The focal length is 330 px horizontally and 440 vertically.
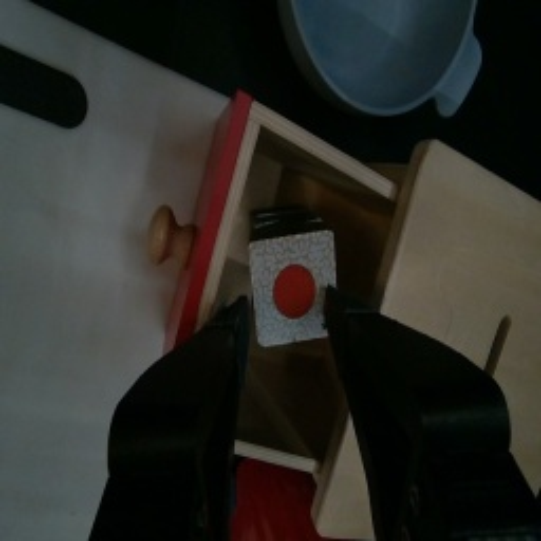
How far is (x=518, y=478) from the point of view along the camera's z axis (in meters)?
0.07

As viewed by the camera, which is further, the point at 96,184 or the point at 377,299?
the point at 96,184

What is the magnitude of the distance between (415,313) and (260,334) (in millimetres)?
75

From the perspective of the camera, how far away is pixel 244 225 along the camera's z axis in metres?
0.23

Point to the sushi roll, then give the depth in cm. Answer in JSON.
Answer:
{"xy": [290, 280], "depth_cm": 14.4}

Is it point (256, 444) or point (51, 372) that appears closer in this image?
point (256, 444)

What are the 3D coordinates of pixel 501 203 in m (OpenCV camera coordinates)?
(0.114, -0.025, 0.162)

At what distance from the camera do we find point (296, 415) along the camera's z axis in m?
0.20

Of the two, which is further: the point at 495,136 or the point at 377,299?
the point at 495,136

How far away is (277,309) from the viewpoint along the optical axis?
0.477ft

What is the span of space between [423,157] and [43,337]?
23.2 cm

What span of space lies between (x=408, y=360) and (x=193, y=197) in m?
0.17

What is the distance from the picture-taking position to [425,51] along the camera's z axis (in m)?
0.22

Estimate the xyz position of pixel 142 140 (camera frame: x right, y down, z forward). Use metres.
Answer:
(-0.081, -0.061, 0.205)

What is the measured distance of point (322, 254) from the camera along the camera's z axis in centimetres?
14.2

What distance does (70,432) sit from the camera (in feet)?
0.74

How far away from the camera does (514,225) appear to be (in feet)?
0.55

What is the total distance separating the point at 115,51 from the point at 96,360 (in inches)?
5.77
